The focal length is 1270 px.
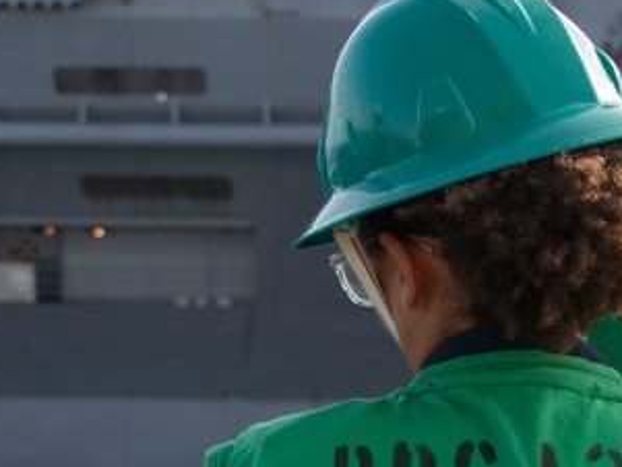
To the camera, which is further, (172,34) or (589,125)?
(172,34)

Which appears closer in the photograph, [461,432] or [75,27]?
[461,432]

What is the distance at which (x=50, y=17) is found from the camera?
12.6m

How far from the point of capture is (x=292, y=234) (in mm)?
12479

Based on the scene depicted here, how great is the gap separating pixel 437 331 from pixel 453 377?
0.09m

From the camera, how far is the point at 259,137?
12118 millimetres

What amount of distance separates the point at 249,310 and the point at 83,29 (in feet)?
10.5

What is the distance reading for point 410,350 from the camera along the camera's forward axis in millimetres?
1430

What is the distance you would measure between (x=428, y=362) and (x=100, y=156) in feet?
37.4

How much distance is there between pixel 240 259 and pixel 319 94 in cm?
185

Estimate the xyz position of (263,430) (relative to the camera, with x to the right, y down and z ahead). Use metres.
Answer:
(-0.05, 0.20, 1.30)

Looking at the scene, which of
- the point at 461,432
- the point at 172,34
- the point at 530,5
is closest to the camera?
the point at 461,432

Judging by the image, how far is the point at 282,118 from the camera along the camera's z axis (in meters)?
12.5

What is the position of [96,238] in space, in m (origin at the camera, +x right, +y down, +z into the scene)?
(-2.15, 0.05, 12.93)

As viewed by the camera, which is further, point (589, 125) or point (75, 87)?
point (75, 87)

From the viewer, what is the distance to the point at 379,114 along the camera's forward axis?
1.47 meters

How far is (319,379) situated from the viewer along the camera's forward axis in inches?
498

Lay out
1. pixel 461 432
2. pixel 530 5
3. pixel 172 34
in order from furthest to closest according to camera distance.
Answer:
pixel 172 34 > pixel 530 5 > pixel 461 432

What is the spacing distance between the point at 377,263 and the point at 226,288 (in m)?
11.4

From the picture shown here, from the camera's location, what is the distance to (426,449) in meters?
1.24

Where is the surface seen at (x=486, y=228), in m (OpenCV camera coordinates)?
(0.18, -0.01, 1.31)

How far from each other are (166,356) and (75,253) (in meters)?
1.40

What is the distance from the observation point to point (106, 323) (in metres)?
12.7
